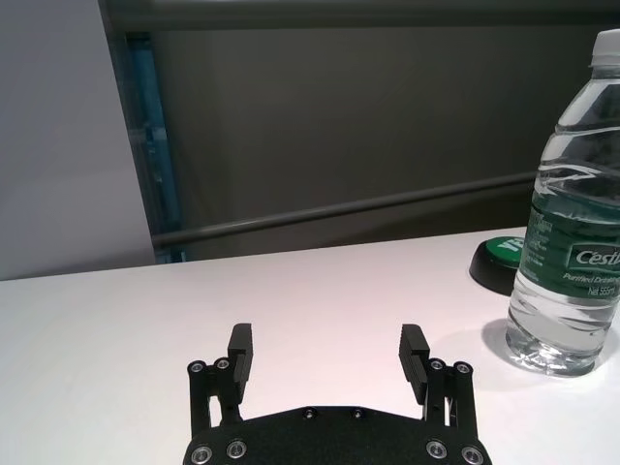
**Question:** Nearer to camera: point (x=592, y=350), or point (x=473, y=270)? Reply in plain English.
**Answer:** Point (x=592, y=350) is the nearer one.

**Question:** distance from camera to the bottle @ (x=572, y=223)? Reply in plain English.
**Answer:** The depth is 23.9 cm.

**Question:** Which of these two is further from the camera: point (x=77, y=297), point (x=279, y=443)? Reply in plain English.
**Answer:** It's point (x=77, y=297).

